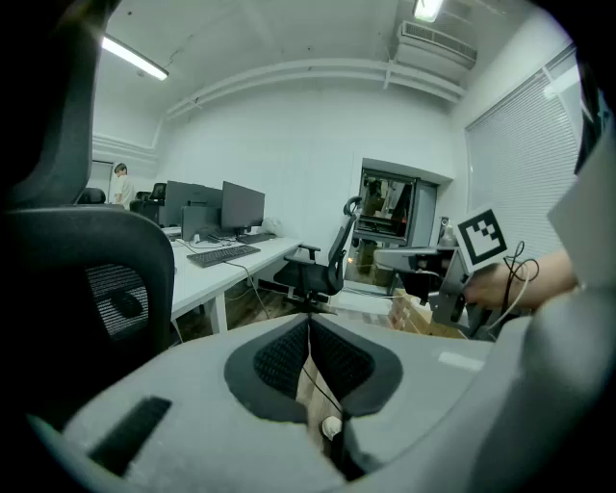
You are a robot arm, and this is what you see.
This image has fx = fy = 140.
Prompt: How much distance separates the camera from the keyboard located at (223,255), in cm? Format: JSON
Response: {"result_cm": 68.6}

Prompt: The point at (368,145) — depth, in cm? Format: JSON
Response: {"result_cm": 145.0}

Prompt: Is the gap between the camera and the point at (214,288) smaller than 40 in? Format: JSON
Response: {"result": true}

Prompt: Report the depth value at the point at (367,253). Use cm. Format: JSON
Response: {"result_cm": 203.2}

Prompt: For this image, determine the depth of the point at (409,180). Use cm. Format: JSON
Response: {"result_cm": 161.0}

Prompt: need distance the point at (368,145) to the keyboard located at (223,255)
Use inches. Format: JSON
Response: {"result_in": 72.1}

